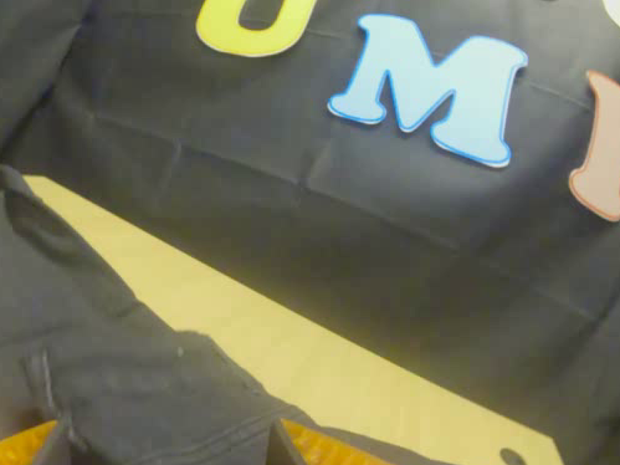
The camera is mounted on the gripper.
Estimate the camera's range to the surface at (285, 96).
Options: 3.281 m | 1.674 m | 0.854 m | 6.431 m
0.854 m
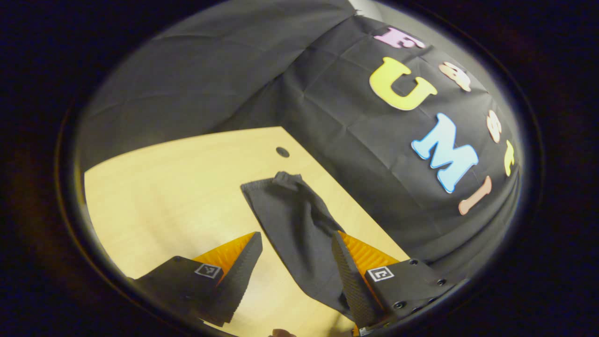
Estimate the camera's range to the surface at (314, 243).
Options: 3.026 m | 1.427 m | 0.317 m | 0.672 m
0.317 m
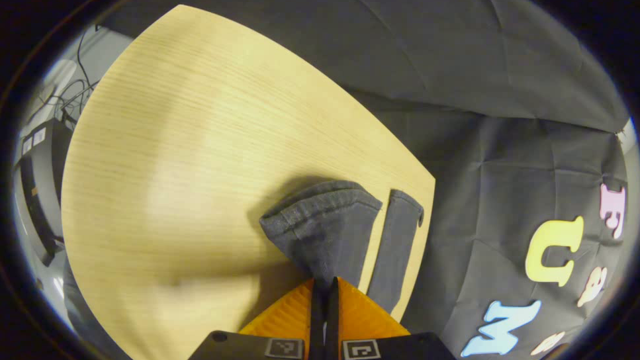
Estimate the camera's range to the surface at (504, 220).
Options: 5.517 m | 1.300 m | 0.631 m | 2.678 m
0.631 m
